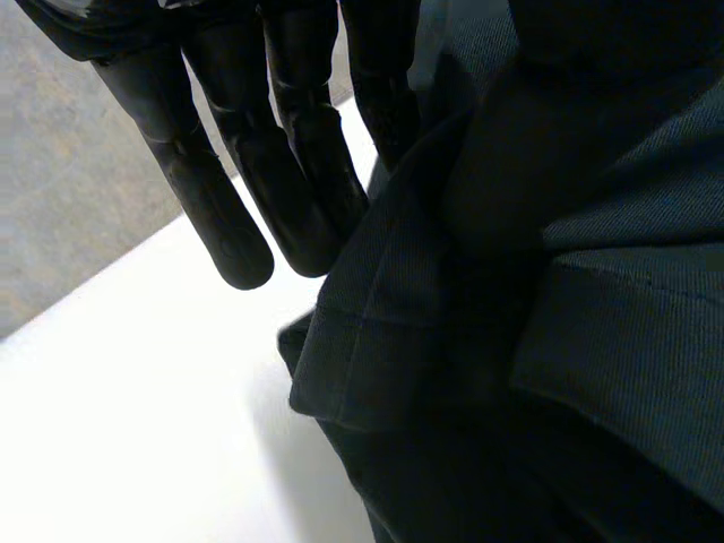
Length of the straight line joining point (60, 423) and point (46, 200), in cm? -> 29.4 cm
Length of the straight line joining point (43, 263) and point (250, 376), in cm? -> 39.1 cm
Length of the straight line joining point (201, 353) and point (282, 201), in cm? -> 28.0 cm
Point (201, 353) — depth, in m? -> 0.373 m
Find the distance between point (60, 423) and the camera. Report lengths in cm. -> 37.7 cm
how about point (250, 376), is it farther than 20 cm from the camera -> yep
